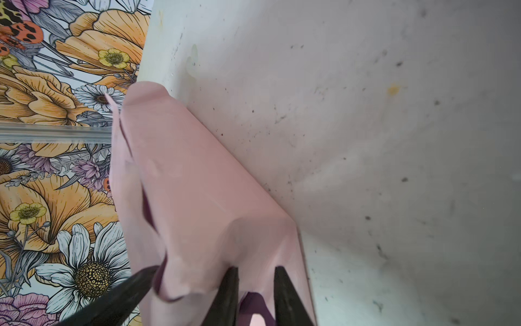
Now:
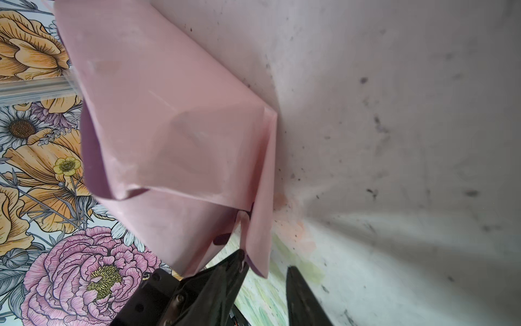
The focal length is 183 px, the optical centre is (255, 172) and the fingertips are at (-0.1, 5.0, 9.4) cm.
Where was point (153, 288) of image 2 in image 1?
out of view
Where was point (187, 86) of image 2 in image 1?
[233, 195]
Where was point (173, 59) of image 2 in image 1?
[219, 167]
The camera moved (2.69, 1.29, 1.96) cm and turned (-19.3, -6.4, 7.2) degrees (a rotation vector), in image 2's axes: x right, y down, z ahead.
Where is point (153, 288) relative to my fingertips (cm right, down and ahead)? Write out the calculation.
Same point in image 1: out of view, so can't triangulate
Depth by eye ~ 15.6 cm
Right of the camera ~ -8.7 cm
Down from the camera ~ 9.2 cm
From the fingertips = (right, down, depth) - fingertips = (-8.7, 9.2, 15.6) - (-0.1, 5.0, 9.4) = (-8.6, 4.2, 6.2) cm
Between the fingers? no
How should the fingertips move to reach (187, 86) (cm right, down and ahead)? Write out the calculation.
Same point in image 1: (233, 195)
Lens distortion: small
Without the rotation = (233, 195) rotated by (19.3, 6.4, -7.2) degrees = (253, 134)
Parallax in x = 253 - 187 = 66 px
Pixels from centre = 253 - 255 = -2 px
Depth = (focal length * move right - pixels from centre * move ahead) / parallax = (183 * 2.69 - (-2) * 1.96) / 66 = (492.27 - (-3.92)) / 66 = 496.19 / 66 = 7.5 cm
Right of the camera ~ -2.8 cm
Down from the camera ~ -3.3 cm
From the fingertips = (right, down, depth) - fingertips = (-2.8, -3.3, 7.5) - (-0.1, 5.0, 9.4) = (-2.7, -8.3, -1.9) cm
Between the fingers? no
